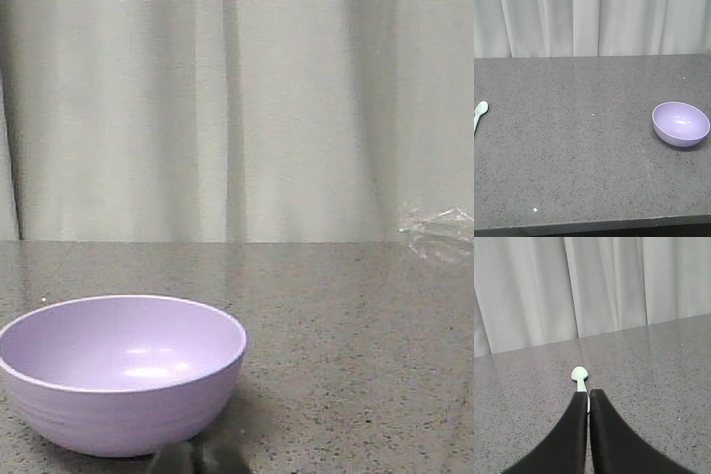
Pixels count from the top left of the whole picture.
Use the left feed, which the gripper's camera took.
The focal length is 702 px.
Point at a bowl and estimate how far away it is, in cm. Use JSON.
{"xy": [119, 372], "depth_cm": 42.6}
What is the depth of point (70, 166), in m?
0.79
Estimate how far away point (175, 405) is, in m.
0.33
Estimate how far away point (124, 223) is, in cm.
80.5
